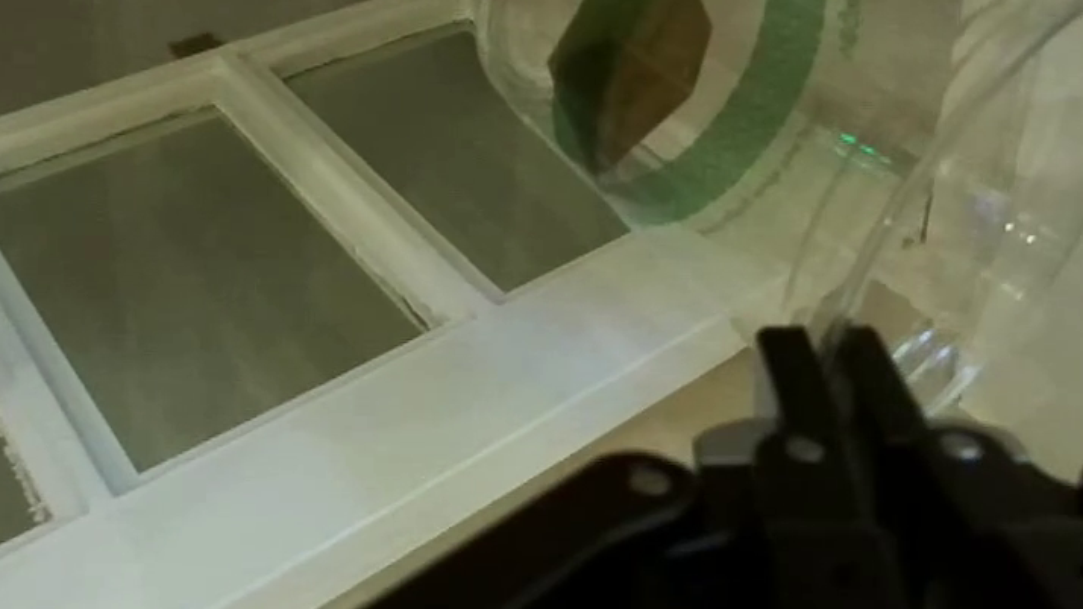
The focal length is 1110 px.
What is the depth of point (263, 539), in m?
0.30
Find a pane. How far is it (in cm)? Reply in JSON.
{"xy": [204, 298], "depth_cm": 39.7}
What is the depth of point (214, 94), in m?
0.49
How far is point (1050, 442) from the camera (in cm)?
40.2
